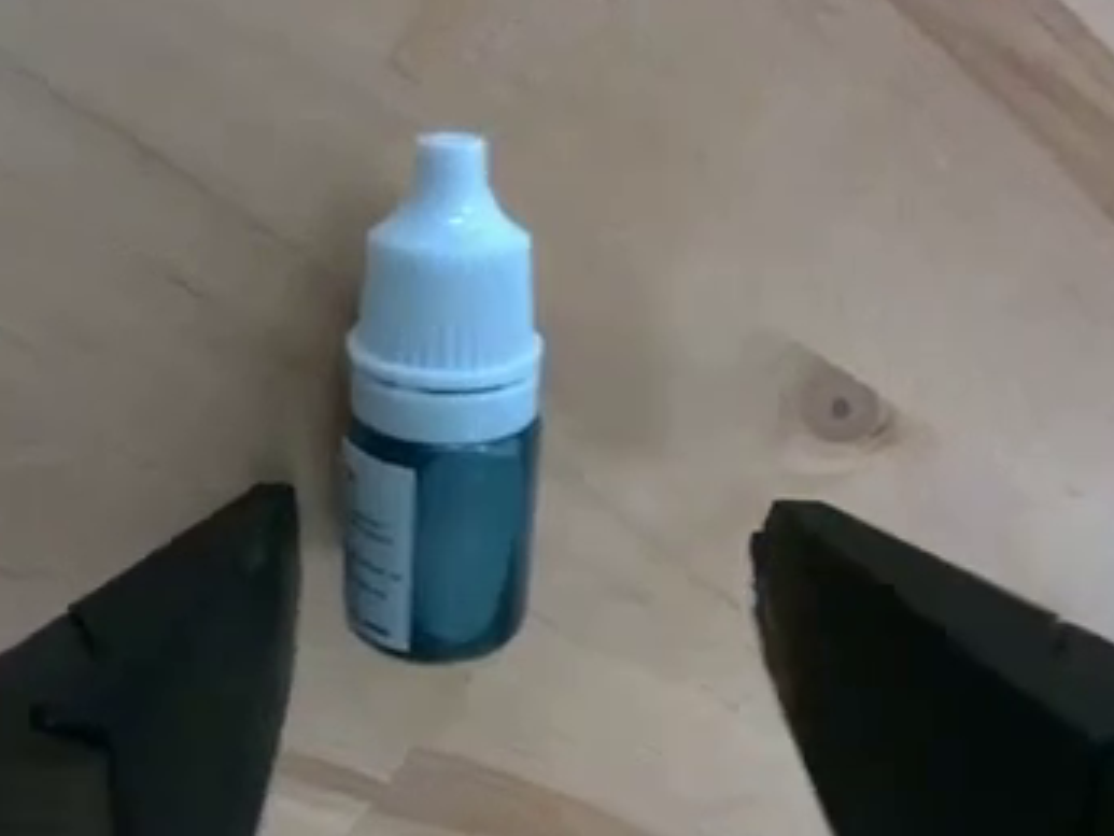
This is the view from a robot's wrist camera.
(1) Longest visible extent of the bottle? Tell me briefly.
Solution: A ruler laid along the bottle would read about 0.050 m.
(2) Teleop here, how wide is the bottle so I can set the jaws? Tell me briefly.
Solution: For the bottle, the width is 0.017 m.
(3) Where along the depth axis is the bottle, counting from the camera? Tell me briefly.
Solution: Looking through the camera, the bottle is about 0.094 m away.
